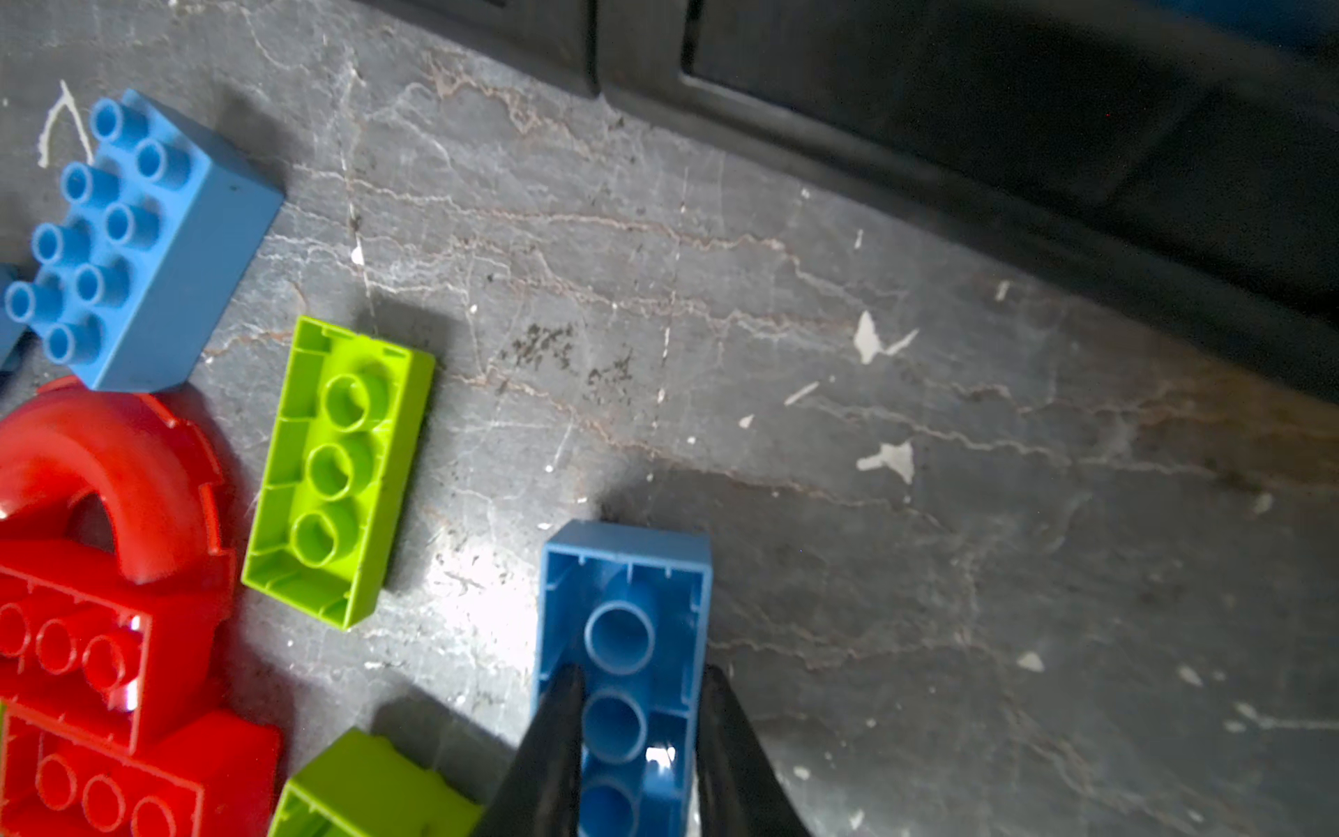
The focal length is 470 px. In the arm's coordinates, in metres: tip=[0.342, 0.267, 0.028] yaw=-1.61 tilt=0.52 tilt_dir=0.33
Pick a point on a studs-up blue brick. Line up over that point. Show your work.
Studs-up blue brick: pixel (146, 254)
Spot straight below the gripper: (635, 686)
Gap right in the picture ~ -0.121 m
Gap up in the picture ~ 0.089 m
Picture right, in the arm's axes = (cos(yaw), sin(yaw)) = (cos(-1.61), sin(-1.61)) = (-0.039, -0.999)
Picture up, in the arm's axes = (-sin(yaw), cos(yaw)) = (0.999, -0.039)
Move = gap right * picture right + gap up * picture up = -0.121 * (-0.039, -0.999) + 0.089 * (0.999, -0.039) = (0.094, 0.117) m
Target = tip + move = (0.342, 0.267) + (0.094, 0.117) = (0.436, 0.384) m
Length of the move = sqrt(0.094**2 + 0.117**2) = 0.150 m
Lined up before the move (within 0.02 m)? 0.150 >= 0.02, so no
